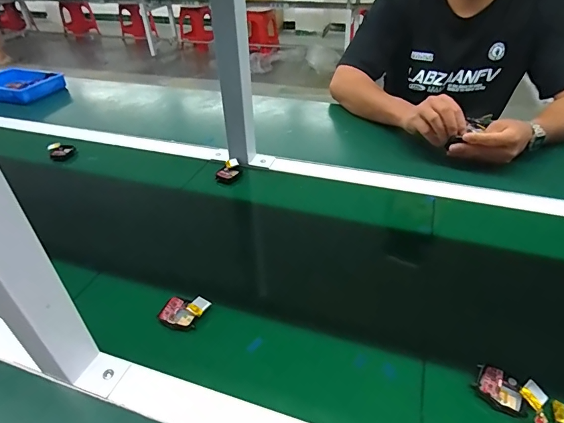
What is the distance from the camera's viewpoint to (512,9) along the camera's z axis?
0.802m

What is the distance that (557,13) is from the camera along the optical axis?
77.5 cm

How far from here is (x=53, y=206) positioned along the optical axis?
2.226 ft

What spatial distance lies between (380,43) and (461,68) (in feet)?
0.653

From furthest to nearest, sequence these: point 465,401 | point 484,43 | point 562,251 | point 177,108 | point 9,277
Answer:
point 177,108
point 484,43
point 562,251
point 9,277
point 465,401

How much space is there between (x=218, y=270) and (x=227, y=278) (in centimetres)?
2.9

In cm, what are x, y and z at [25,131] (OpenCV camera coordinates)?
(-55.0, -17.2, 82.3)

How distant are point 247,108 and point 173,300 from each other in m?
0.353

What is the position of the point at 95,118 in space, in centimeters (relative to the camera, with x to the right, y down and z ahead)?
(-48.5, -24.3, 99.6)

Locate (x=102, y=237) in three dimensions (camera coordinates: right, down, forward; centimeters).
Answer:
(-31.4, 4.5, 66.8)

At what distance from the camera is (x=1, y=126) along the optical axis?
2.789 ft

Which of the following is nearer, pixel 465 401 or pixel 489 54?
pixel 465 401

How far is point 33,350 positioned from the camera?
19.20 inches

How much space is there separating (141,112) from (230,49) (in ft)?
1.611

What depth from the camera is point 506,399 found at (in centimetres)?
34.8

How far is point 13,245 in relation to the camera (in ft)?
1.322

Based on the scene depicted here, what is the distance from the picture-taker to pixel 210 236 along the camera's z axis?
0.713m

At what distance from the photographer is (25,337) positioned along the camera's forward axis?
0.478 m

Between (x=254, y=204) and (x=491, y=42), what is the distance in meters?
0.643

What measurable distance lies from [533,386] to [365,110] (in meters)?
0.586

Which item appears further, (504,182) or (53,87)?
(53,87)

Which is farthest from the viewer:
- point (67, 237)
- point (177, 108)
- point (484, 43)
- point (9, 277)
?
point (177, 108)

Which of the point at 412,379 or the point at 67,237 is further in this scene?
the point at 67,237
